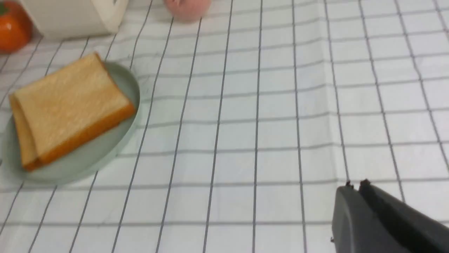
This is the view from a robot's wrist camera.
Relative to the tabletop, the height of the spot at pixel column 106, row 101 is 3.1 cm.
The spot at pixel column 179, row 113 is 0.0 cm above the tabletop.
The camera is 30.5 cm above the tabletop.
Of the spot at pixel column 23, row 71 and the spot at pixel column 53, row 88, the spot at pixel column 23, row 71 is lower.
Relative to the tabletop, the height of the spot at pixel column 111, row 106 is 2.9 cm.
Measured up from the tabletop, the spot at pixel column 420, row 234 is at 21.9 cm.
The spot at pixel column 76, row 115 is 3.4 cm above the tabletop.
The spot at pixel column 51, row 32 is 3.0 cm above the tabletop.
